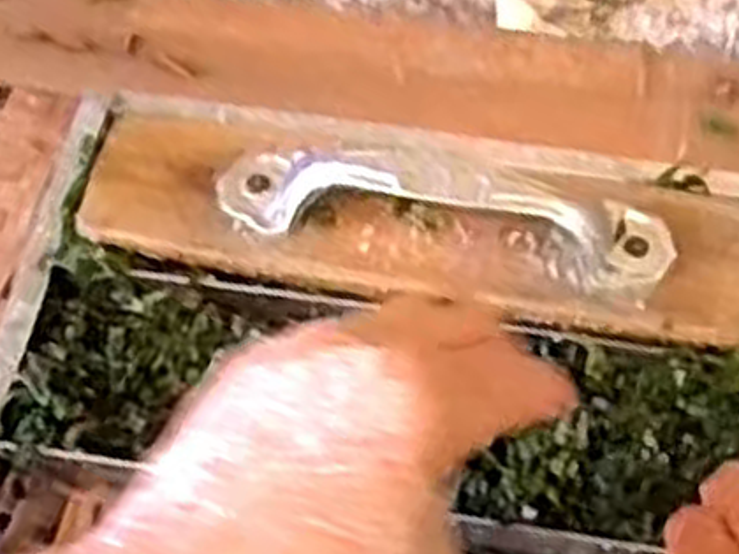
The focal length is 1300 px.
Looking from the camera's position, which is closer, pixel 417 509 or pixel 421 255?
pixel 417 509

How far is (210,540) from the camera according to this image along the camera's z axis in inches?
10.40

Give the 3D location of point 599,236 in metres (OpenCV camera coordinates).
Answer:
(0.072, -0.013, 0.406)

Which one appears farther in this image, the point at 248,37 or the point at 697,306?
the point at 248,37

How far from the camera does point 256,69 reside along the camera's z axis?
483 mm

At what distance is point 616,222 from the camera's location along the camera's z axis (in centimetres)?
41.1

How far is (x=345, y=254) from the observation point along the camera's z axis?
0.411m

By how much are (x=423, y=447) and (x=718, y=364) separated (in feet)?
0.508

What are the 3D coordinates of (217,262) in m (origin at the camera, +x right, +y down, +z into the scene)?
(-0.048, -0.005, 0.412)

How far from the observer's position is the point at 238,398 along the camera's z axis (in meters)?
0.285

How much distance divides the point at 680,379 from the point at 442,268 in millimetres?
81

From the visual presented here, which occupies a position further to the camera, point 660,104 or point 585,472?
point 660,104

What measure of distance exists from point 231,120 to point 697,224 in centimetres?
16.0

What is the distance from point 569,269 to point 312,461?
16.2 centimetres

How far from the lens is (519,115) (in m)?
0.468

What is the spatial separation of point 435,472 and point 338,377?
0.028 m

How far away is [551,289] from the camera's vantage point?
1.324ft

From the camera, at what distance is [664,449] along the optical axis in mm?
387

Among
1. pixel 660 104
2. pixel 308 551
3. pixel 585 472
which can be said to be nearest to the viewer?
pixel 308 551

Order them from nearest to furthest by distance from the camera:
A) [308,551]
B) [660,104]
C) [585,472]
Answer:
[308,551] < [585,472] < [660,104]

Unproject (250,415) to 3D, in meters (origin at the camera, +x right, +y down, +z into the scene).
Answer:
(-0.025, 0.029, 0.279)

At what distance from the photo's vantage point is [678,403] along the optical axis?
0.393 metres

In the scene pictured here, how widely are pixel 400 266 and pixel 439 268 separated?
1.2 cm
